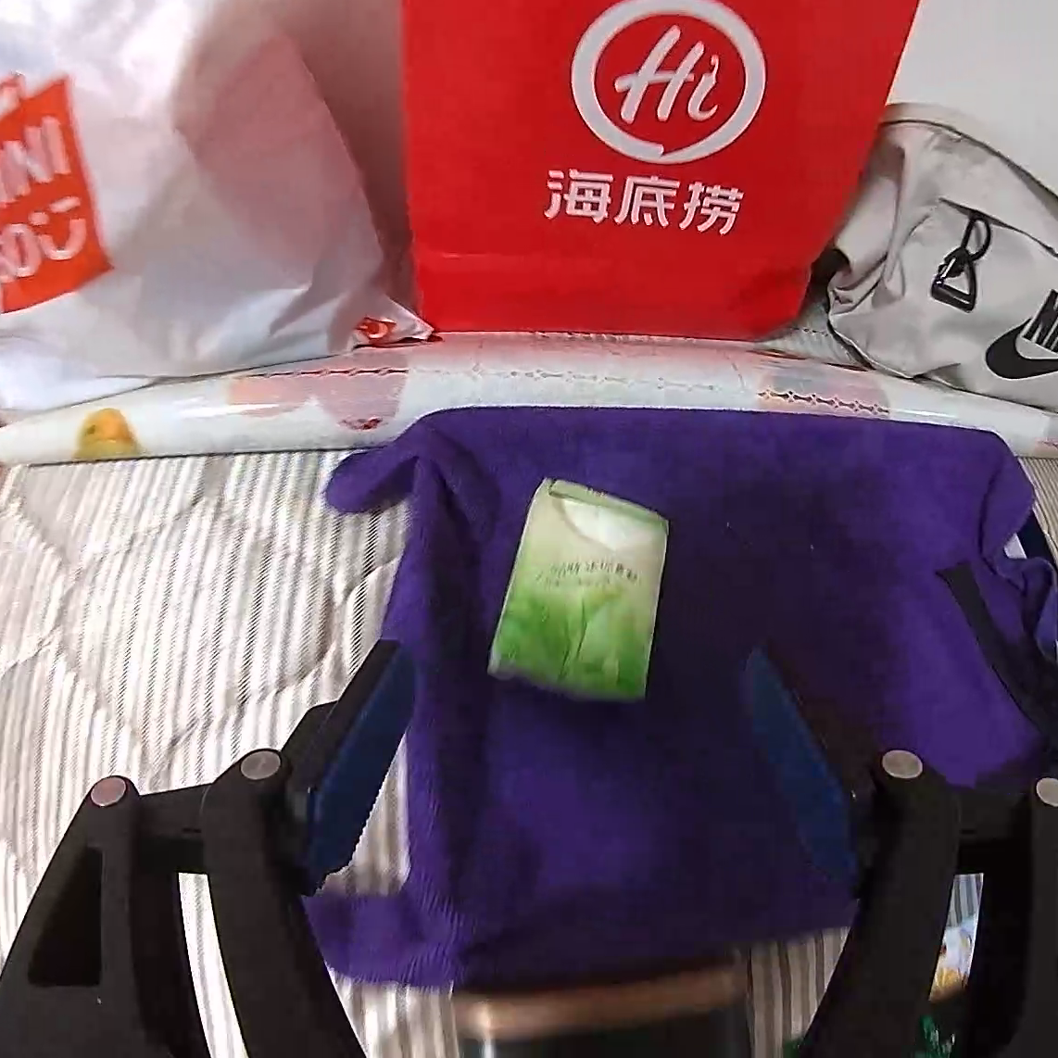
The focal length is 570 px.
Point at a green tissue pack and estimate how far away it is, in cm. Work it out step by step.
Pixel: (580, 600)
Edge pixels: (511, 573), (657, 613)
Size in the image = sqrt((657 - 511)^2 + (613 - 573)^2) = 151 px
Actual size ≈ 5.4 cm
Depth = focal length * actual size / size in the image = 570 * 5.4 / 151 = 20.4 cm
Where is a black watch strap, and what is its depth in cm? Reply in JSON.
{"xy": [974, 610], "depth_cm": 24.9}
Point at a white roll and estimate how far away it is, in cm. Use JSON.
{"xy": [497, 396], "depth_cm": 23.4}
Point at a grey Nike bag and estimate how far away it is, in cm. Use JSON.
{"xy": [988, 276], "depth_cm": 26.7}
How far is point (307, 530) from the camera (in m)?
0.229
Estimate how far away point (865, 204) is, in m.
0.285
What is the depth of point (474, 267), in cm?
27.2
